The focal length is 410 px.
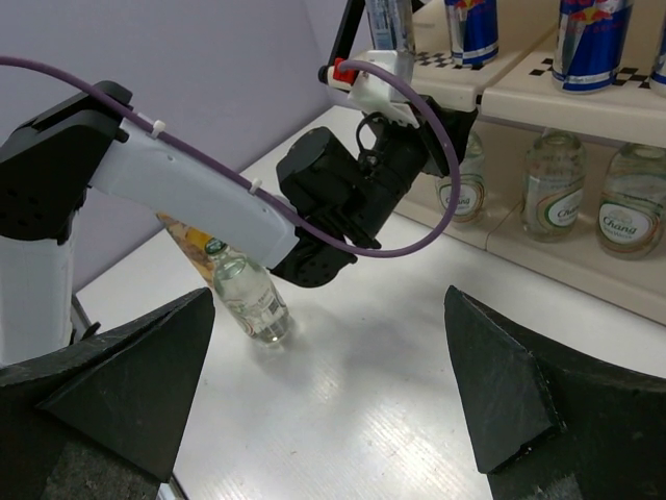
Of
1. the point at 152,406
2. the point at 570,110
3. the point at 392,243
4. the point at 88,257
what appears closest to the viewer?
the point at 152,406

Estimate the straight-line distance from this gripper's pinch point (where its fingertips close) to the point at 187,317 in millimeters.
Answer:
48

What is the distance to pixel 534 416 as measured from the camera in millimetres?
78

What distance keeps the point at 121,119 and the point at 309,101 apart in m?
0.713

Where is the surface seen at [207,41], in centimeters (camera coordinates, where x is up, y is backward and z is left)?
(38.9, -76.2, 25.2)

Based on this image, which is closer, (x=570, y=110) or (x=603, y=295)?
(x=570, y=110)

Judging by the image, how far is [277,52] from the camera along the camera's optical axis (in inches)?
34.20

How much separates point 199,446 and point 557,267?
1.550 feet

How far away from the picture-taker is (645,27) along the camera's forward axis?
0.365 m

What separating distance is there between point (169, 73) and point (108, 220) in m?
0.293

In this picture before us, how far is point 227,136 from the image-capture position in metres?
0.864

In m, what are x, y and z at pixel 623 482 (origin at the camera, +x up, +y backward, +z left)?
(-0.033, -0.057, -0.040)

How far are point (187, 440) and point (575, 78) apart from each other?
555mm

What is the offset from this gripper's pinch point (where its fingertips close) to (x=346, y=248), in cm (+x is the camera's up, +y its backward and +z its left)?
(1.8, -25.2, -0.9)

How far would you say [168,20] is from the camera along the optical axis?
2.307 ft

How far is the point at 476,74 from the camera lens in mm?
437

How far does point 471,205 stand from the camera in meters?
0.570

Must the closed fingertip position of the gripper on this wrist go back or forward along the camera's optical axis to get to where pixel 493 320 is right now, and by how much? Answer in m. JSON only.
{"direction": "back", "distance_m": 0.041}

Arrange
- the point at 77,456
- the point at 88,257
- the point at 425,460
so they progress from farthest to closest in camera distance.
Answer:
the point at 88,257 > the point at 425,460 > the point at 77,456

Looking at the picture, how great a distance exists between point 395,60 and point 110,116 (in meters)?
0.236

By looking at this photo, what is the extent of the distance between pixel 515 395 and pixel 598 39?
13.89 inches

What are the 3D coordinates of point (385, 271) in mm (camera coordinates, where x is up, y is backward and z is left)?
(-32, -584, -62)

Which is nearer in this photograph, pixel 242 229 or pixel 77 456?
pixel 77 456

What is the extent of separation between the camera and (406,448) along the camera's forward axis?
411mm

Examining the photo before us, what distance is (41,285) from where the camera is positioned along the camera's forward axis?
336 mm

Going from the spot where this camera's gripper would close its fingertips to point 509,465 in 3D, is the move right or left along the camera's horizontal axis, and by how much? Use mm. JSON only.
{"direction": "right", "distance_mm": 43}

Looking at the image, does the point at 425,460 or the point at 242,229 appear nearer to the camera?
the point at 242,229
